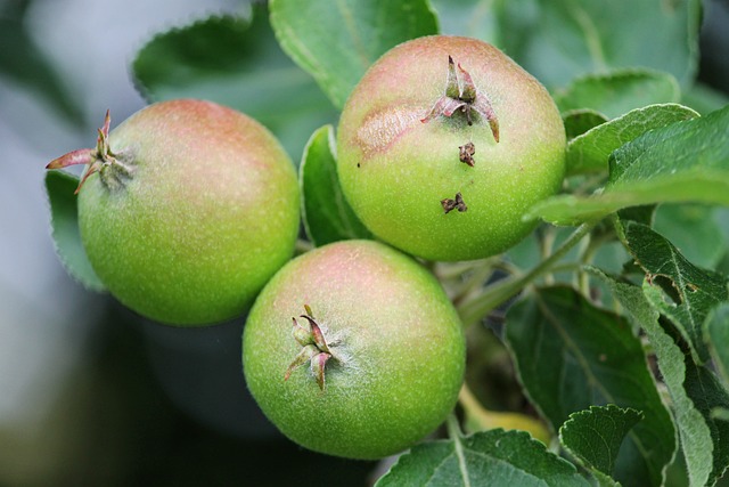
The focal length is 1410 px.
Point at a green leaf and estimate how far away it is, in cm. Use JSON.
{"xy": [235, 74], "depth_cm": 31.3}
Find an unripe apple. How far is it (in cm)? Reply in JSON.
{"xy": [186, 211], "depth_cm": 21.4}
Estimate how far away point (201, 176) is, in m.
0.215
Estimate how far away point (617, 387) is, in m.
0.244
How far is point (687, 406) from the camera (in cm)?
19.9
